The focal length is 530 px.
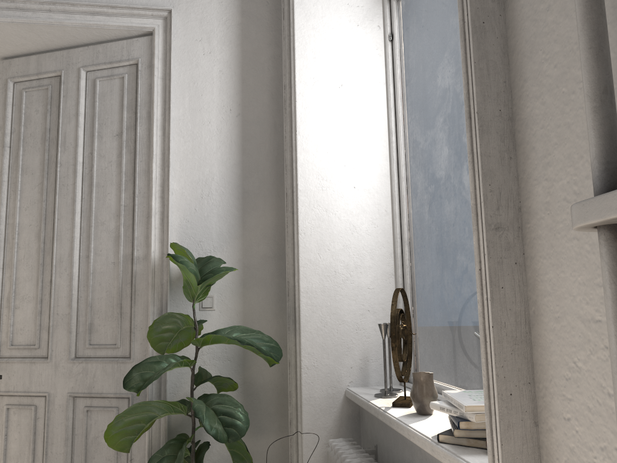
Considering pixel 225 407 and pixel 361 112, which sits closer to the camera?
pixel 225 407

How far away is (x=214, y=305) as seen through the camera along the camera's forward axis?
2.74 metres

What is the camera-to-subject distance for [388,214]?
257 cm

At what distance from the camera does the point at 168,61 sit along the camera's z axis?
113 inches

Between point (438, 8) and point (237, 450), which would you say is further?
point (237, 450)

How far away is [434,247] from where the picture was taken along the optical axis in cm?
218

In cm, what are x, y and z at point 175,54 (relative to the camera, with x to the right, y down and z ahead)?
(-72, -99, 290)

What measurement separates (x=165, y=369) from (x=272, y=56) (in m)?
1.79

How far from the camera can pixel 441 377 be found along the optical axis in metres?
2.11

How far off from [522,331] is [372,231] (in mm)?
1966

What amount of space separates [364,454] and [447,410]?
2.36ft

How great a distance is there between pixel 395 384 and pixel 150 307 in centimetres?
126

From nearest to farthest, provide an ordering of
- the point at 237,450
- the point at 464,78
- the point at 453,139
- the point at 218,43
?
the point at 464,78
the point at 453,139
the point at 237,450
the point at 218,43

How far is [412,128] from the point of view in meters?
2.44

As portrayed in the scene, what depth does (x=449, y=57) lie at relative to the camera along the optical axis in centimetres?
203

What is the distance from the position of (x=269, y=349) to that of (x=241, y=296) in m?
0.51

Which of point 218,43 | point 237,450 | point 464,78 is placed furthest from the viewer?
point 218,43

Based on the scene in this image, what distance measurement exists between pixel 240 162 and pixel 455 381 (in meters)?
1.58

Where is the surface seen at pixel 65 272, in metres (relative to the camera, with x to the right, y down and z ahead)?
(-1.30, 0.19, 2.85)

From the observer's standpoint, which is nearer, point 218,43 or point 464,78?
point 464,78

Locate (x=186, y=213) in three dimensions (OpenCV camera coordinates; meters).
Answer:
(-0.64, -0.12, 2.79)

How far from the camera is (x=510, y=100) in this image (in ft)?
2.04

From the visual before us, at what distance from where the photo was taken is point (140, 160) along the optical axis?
283cm
